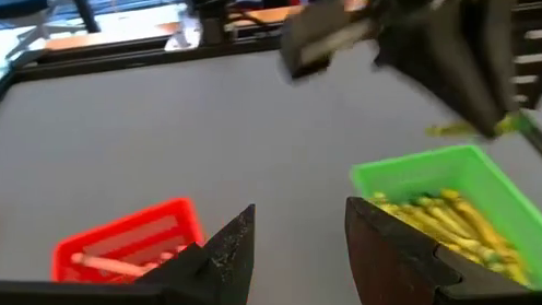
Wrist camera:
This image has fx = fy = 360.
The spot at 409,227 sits 8 cm from the camera.
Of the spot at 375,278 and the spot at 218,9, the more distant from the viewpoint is the spot at 218,9.
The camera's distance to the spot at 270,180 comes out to 38 cm.
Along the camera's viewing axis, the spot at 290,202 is 36 cm out.
